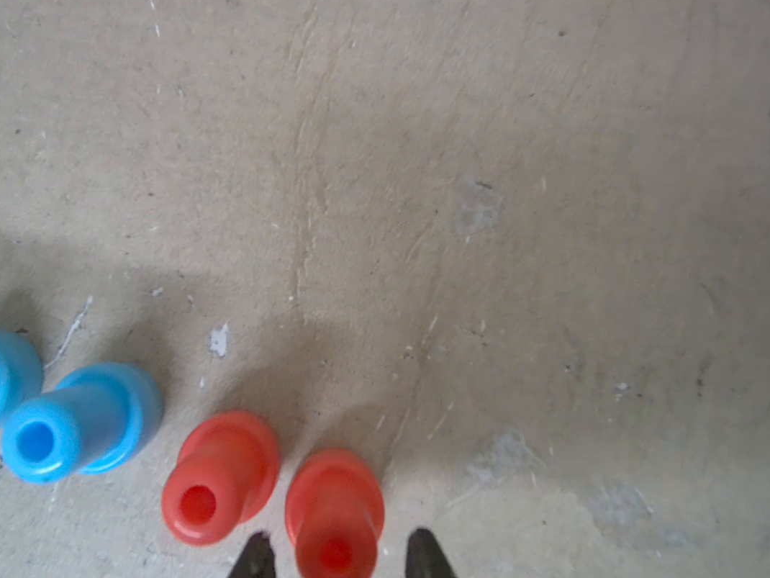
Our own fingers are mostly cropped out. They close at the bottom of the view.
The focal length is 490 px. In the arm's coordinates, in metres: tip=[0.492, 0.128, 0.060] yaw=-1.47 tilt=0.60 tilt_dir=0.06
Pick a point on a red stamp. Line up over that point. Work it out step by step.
Red stamp: pixel (332, 526)
Spot straight below the gripper: (339, 548)
Error right in the image ≈ -0.002 m
Error up in the image ≈ 0.003 m
Image right, in the arm's axes = (cos(yaw), sin(yaw)) = (cos(-1.47), sin(-1.47)) = (0.101, -0.995)
Image up, in the arm's axes = (-sin(yaw), cos(yaw)) = (0.995, 0.101)
Move = error right × image right + error up × image up = -0.002 × (0.101, -0.995) + 0.003 × (0.995, 0.101) = (0.003, 0.002) m
Target = tip + move = (0.492, 0.128) + (0.003, 0.002) = (0.495, 0.130) m
Length of the move = √(0.003² + 0.002²) = 0.004 m
Lined up before the move (within 0.02 m)? 0.004 < 0.02, so yes
